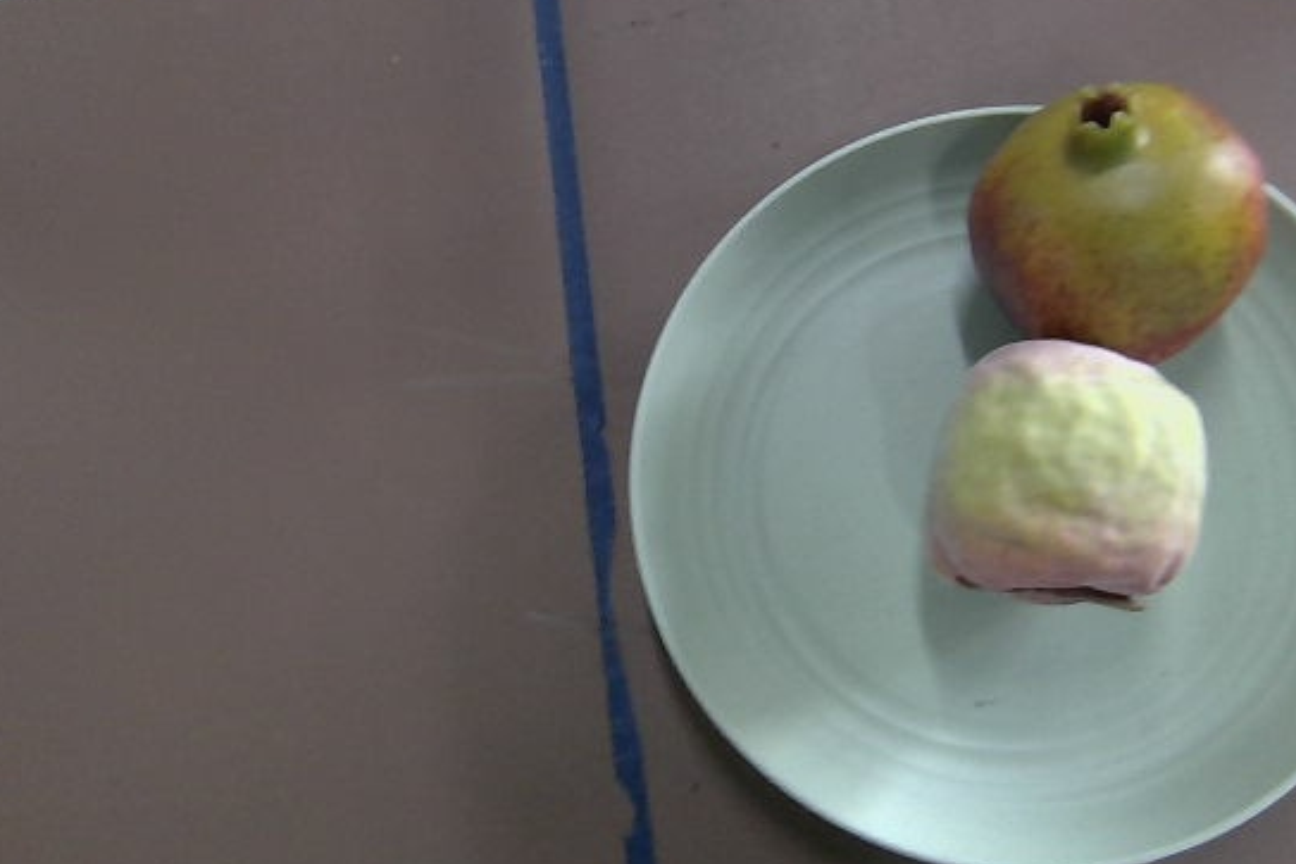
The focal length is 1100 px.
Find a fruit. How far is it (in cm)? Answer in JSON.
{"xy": [1116, 220], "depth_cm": 28.3}
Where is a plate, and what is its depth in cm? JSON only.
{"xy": [985, 731], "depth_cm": 33.5}
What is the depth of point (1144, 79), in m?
0.371
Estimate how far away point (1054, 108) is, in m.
0.303
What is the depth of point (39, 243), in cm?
43.8
